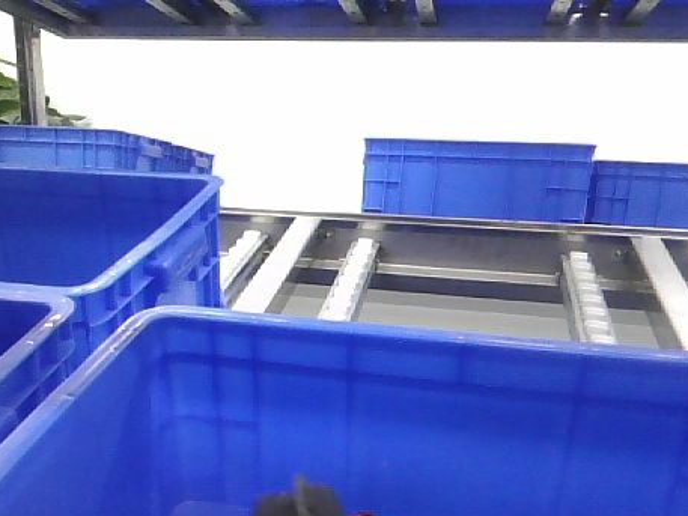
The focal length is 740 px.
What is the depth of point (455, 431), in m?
0.481
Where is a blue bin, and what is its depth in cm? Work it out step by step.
Pixel: (518, 181)
Edge pixels: (365, 174), (589, 184)
Span in the image = sqrt((589 - 365)**2 + (184 - 174)**2) = 224 px
Physical span ~ 41.5 cm
Distance = focal length * physical span / span in the image = 740 * 41.5 / 224 = 137.1 cm
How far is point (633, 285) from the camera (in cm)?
101.0
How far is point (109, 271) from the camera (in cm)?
56.2
